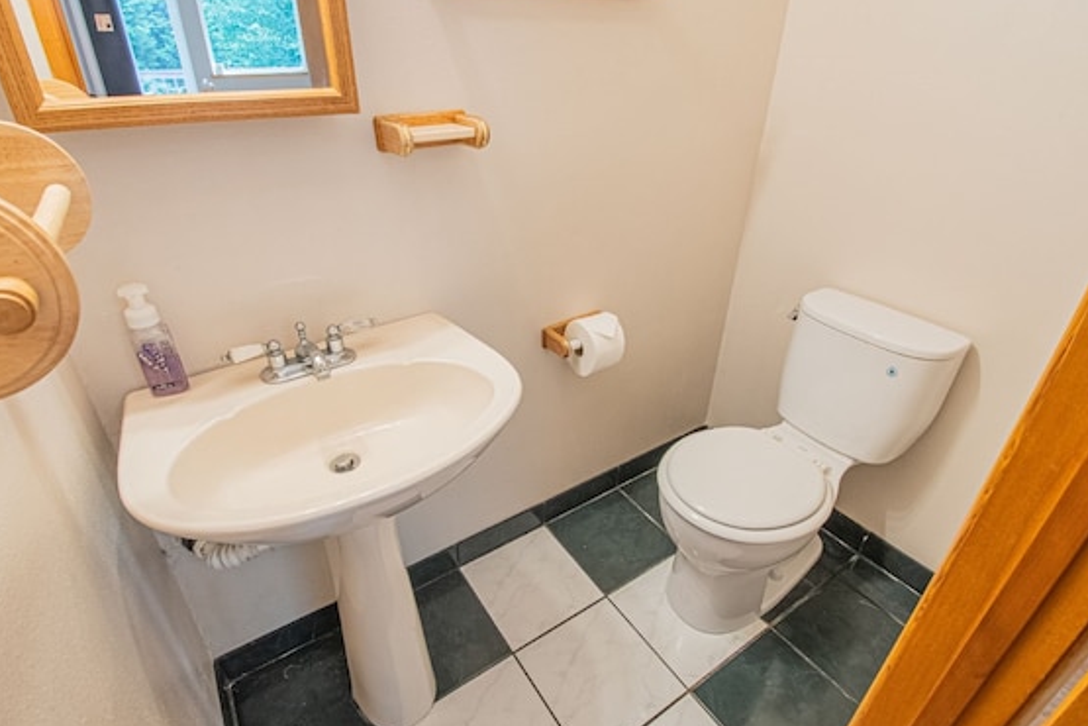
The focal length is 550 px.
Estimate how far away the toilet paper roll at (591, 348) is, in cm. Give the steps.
Opposite edges: (595, 313), (595, 373)
True span ≈ 15.2 cm
Apparent span = 373 − 313 = 60 px
Depth = focal length × true span / apparent span = 550 × 15.2 / 60 = 139.3 cm
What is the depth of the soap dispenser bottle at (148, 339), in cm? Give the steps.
Opposite edges: (127, 283), (174, 394)
True span ≈ 19.6 cm
Apparent span = √((174 − 127)² + (394 − 283)²) = 121 px
Depth = focal length × true span / apparent span = 550 × 19.6 / 121 = 89.1 cm
